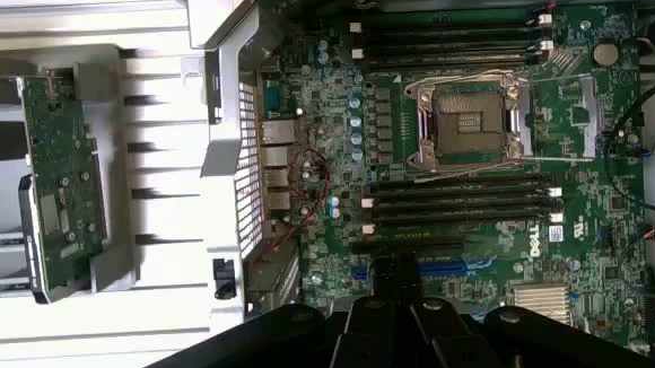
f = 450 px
Q: Trimming one side off the image so that the processor socket is cut out, which side goes, the left or right?
A: Right.
Q: If the picture were rotated 270 degrees clockwise, would the taller green card located at (62, 171) appear below or above the processor socket?
A: Below.
